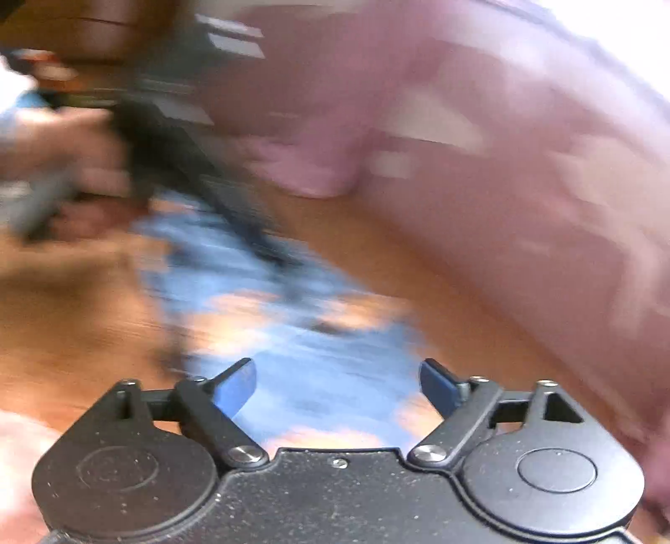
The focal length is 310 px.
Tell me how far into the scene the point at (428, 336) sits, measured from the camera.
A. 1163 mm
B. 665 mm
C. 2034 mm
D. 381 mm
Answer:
D
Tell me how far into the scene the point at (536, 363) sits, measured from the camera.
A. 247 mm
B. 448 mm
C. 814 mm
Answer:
B
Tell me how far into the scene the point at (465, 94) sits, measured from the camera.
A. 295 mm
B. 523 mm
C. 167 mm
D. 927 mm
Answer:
B
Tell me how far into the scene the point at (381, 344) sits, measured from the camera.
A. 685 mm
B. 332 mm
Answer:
B
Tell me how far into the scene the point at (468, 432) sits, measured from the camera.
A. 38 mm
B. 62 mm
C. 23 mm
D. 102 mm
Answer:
B
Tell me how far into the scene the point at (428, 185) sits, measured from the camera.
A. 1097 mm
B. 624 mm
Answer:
B
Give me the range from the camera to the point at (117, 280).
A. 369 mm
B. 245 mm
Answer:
B
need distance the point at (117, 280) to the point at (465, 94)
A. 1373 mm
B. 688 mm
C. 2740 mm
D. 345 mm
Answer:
B
